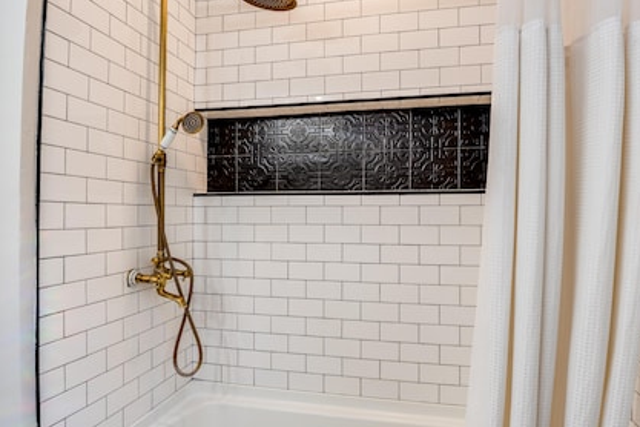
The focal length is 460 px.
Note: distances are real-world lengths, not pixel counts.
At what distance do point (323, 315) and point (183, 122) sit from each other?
0.96 m

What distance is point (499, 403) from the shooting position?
3.13 ft

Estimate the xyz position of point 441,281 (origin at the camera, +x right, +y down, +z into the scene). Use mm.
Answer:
(481, 271, 1812)

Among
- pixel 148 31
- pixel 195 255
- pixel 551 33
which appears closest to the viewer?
pixel 551 33

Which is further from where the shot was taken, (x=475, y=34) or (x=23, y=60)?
(x=475, y=34)

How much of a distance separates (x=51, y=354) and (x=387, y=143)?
137cm

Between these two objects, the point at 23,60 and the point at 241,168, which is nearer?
the point at 23,60

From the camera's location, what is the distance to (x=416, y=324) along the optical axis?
6.05 ft

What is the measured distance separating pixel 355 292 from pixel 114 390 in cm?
94

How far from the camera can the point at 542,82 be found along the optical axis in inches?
37.0

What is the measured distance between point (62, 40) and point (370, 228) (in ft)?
4.02

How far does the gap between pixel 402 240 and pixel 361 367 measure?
0.56 meters

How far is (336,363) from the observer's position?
193cm

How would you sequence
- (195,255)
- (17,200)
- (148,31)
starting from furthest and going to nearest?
1. (195,255)
2. (148,31)
3. (17,200)

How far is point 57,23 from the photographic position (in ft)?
4.29

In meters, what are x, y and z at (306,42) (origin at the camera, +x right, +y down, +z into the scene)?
(-0.06, -0.73, 1.96)

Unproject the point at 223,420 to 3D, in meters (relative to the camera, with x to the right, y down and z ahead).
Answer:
(-0.41, 0.88, 1.97)

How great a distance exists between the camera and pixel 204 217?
2.08m

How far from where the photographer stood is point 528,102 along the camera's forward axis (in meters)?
0.94

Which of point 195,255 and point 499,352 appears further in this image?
point 195,255

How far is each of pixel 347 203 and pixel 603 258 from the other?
1122 mm

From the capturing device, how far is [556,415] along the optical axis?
3.34ft

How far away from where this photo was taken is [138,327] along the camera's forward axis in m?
1.69
